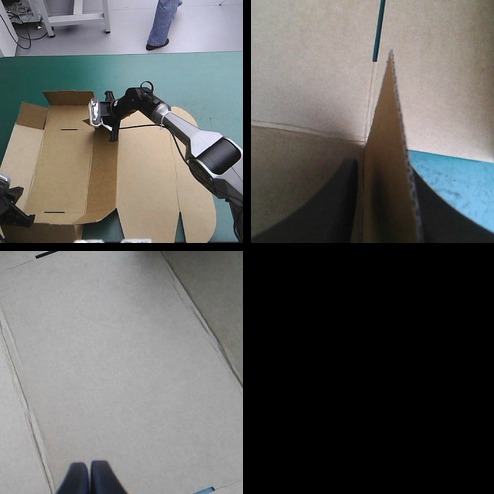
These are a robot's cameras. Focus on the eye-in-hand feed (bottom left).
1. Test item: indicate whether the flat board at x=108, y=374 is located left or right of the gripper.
right
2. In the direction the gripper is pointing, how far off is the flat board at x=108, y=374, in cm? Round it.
19 cm
